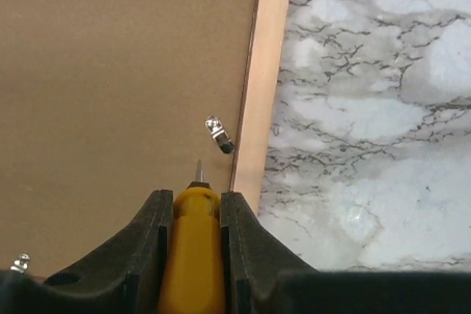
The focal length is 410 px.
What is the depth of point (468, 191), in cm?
24.0
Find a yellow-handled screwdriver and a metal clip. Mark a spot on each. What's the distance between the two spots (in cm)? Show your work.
Yellow-handled screwdriver: at (190, 307), depth ≈ 8.8 cm
Metal clip: at (220, 136), depth ≈ 22.9 cm
Difference in the image plane ≈ 4.2 cm
Depth difference = 22.9 - 8.8 = 14.1 cm
Straight-line distance = sqrt(difference in the image plane^2 + depth difference^2) = sqrt(4.2^2 + 14.1^2) = 14.7 cm
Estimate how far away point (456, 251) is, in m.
0.25
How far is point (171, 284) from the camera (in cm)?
9.5
